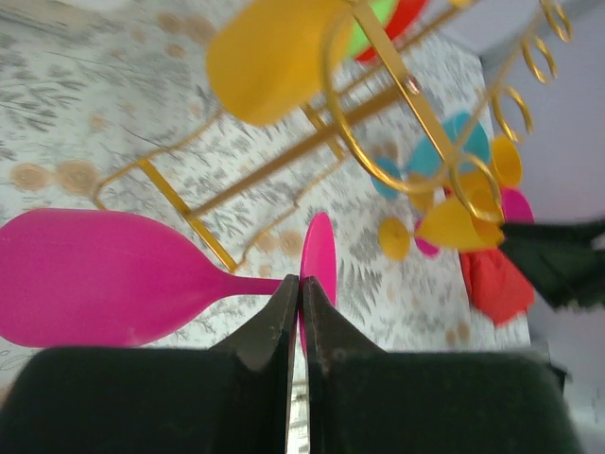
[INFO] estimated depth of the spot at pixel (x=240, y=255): 46 centimeters
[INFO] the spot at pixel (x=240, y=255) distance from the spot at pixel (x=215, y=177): 10 centimeters
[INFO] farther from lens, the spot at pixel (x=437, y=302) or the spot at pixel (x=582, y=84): the spot at pixel (x=582, y=84)
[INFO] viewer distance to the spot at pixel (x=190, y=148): 45 centimeters
